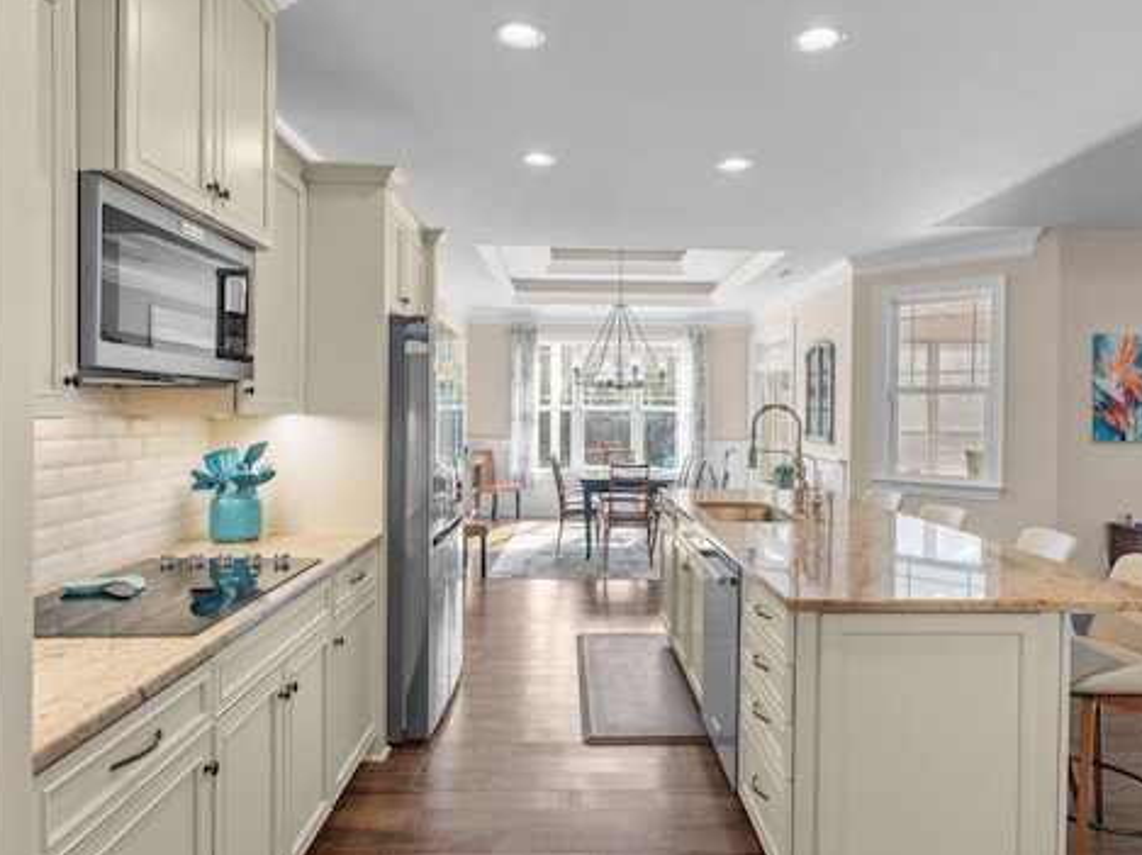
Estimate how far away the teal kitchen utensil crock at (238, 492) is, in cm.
260.5
